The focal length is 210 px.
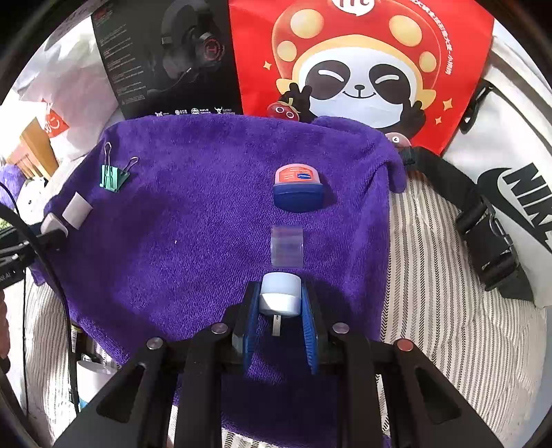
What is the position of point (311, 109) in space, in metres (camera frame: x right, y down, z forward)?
(0.028, -0.115, 0.171)

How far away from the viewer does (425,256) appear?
0.140 meters

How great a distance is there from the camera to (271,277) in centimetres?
11.3

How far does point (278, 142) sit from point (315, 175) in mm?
48

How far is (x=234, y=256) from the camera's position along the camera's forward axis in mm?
139

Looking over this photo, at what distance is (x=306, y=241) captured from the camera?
14.3 centimetres

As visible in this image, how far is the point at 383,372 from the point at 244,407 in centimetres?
8.1

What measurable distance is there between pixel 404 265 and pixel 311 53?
18.5cm

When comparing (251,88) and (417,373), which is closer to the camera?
(417,373)

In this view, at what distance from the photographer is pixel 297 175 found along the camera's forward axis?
0.147m

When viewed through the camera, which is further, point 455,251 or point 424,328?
point 455,251

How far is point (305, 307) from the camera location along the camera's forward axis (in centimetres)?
9.6

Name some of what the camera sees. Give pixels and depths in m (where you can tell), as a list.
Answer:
- clear cap (287, 246)
- blue-lidded jar (298, 191): 0.144 m
- small white plug (279, 296): 0.104 m

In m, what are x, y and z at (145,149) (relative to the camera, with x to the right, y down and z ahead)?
(-0.159, -0.100, 0.199)

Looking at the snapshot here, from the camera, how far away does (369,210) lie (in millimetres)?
127

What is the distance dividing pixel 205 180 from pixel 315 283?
0.126 m

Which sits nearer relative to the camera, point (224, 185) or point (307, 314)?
point (307, 314)

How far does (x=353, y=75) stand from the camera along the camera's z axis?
0.133 metres
